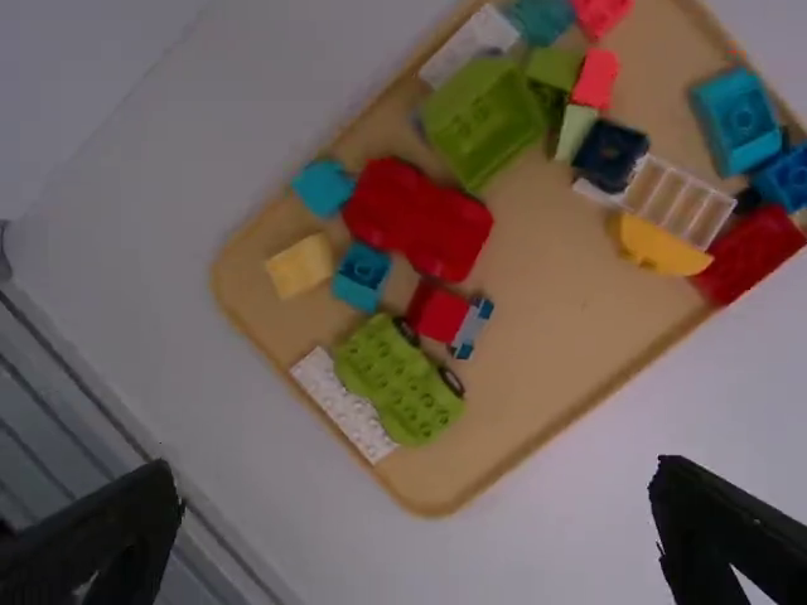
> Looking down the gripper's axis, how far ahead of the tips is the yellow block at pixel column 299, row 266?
25.9 cm
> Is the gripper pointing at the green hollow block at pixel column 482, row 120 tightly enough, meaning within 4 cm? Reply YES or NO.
NO
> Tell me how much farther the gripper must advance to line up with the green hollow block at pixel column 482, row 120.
27.1 cm
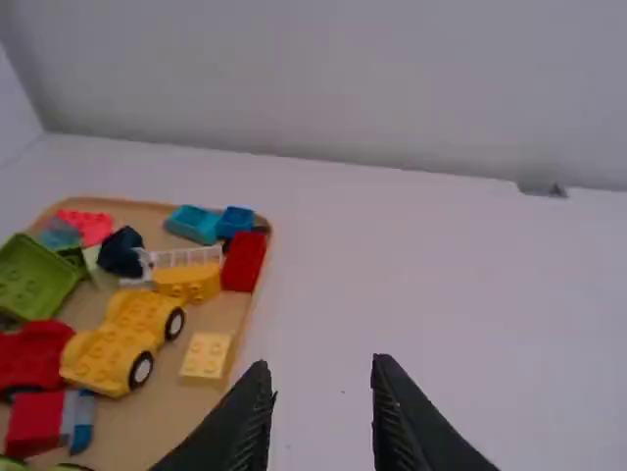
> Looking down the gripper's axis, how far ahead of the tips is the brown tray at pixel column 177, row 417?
13.0 cm
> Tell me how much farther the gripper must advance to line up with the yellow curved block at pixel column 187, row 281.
22.5 cm
